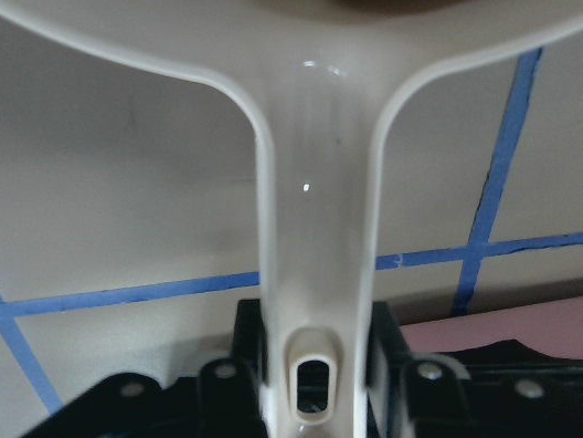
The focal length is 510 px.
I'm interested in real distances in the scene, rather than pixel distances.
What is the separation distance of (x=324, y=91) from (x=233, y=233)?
9.1 cm

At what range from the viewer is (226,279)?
0.233 meters

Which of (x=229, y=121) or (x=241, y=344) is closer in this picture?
(x=241, y=344)

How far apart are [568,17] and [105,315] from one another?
211 millimetres

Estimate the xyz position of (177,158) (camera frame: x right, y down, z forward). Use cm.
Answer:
(-4.4, -2.3, 19.3)

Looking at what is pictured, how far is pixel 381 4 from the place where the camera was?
147 millimetres

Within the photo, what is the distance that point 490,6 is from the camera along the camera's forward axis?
139 millimetres

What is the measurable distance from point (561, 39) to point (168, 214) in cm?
16.4

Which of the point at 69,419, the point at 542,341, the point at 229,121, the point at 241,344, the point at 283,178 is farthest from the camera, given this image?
the point at 542,341

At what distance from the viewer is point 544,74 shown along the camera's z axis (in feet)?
0.653

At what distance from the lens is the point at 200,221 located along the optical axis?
21.2 cm

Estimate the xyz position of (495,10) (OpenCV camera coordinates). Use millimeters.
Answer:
(55, -56, 139)

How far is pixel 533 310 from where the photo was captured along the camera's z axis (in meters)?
0.275

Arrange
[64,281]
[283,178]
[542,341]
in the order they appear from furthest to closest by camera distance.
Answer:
[542,341], [64,281], [283,178]

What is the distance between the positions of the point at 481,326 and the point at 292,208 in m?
0.164

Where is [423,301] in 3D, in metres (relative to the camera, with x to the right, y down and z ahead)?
(0.067, 0.042, 0.261)

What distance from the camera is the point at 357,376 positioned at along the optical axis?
14.6cm

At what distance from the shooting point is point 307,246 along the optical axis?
151 mm

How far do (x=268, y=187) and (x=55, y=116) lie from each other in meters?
0.087

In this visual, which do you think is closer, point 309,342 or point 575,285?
point 309,342

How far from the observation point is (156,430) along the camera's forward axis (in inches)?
3.77

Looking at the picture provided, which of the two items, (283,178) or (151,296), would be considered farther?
(151,296)

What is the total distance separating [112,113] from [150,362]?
0.136 metres
